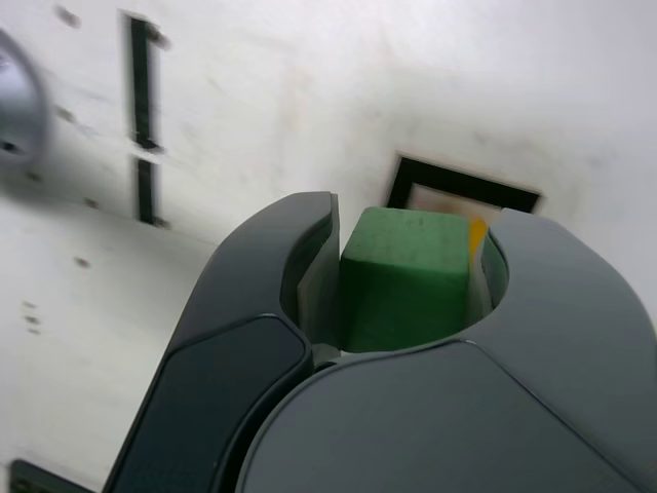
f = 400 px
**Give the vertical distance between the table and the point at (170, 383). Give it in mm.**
about 220 millimeters

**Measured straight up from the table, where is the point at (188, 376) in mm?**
about 218 millimeters

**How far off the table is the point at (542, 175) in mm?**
about 0 millimeters

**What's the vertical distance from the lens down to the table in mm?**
about 262 millimeters

